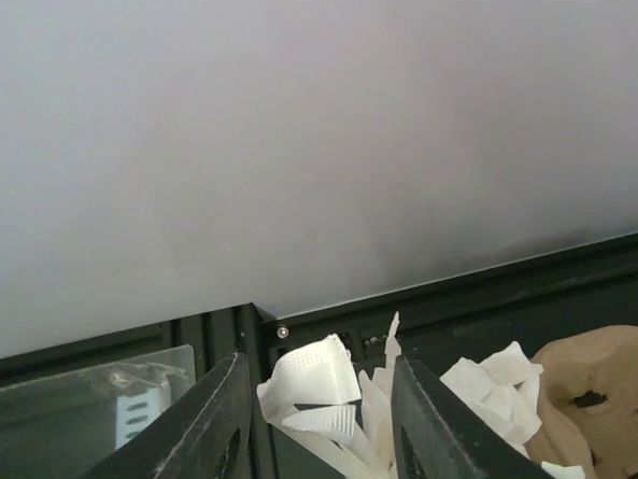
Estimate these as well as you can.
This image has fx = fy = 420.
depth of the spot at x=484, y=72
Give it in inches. About 8.6 in.
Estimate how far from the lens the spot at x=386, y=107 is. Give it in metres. About 0.227 m.
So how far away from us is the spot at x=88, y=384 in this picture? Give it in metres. About 0.376 m.
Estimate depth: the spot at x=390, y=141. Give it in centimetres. About 25.0 cm.
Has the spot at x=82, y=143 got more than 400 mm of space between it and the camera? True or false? False.
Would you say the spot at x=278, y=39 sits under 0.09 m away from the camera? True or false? False.
